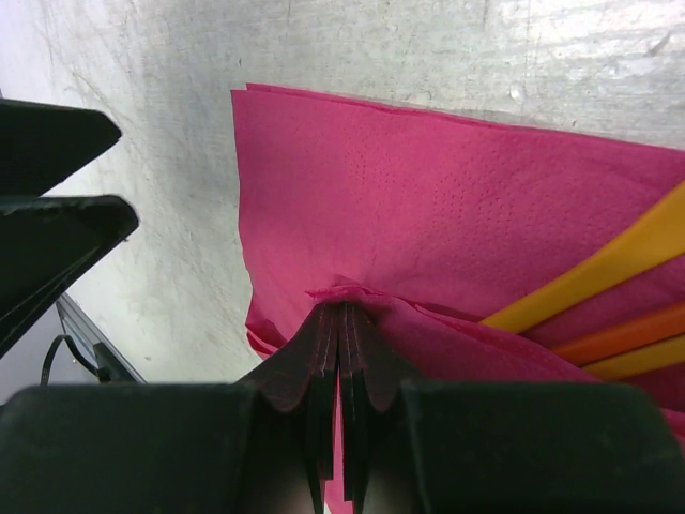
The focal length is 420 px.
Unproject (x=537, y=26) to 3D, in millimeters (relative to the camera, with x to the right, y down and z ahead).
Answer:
(41, -48, 87)

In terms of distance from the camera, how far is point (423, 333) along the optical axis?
0.408 feet

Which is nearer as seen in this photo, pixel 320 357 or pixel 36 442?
pixel 36 442

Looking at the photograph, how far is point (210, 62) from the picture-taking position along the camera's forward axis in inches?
6.86

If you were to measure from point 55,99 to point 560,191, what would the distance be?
405 mm

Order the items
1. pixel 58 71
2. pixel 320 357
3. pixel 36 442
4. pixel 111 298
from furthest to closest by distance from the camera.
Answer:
pixel 111 298
pixel 58 71
pixel 320 357
pixel 36 442

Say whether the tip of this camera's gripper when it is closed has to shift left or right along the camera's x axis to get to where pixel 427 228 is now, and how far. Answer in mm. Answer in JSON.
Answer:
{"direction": "right", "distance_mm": 27}

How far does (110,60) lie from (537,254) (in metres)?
0.261

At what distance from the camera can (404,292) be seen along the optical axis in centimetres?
12.9

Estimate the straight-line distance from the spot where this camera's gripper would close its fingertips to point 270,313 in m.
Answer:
0.048

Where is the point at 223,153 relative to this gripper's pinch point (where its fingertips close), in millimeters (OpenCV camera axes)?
(-49, -64, 37)

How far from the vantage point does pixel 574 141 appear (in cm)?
8.7

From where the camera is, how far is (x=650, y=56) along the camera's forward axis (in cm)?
7.5

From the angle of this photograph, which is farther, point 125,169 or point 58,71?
point 58,71

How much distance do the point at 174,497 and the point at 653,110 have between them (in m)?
0.095

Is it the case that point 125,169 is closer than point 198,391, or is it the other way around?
point 198,391

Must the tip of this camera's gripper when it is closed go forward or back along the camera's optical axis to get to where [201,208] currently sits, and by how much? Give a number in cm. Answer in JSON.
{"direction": "forward", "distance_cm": 6.6}

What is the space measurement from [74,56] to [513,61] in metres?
0.311

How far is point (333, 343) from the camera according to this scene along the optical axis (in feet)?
0.356

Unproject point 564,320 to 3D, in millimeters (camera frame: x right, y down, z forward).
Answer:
(52, 15, 97)

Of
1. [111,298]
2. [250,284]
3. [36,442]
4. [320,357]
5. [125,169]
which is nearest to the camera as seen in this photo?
[36,442]

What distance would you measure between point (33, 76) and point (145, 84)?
24.3cm

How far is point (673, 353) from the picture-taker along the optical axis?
82mm

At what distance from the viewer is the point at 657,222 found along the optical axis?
0.078m

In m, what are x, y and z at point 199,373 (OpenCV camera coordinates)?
(-0.096, 0.080, 0.286)

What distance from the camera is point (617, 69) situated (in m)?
0.079

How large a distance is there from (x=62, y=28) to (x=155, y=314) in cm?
21.1
